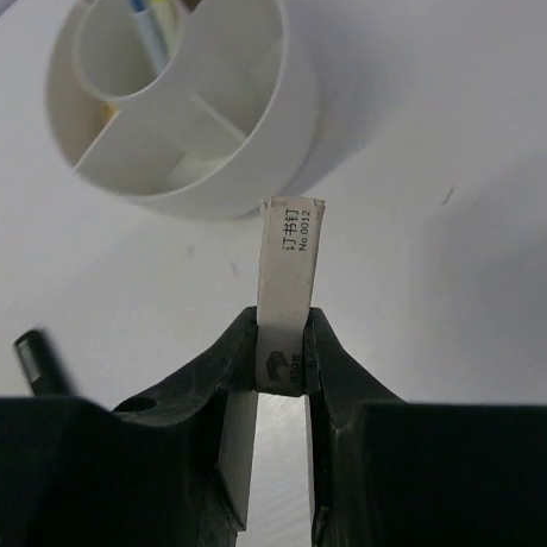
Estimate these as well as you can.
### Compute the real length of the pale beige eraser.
About 54 millimeters.

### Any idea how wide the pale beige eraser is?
About 14 millimeters.

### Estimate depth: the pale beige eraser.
About 129 millimeters.

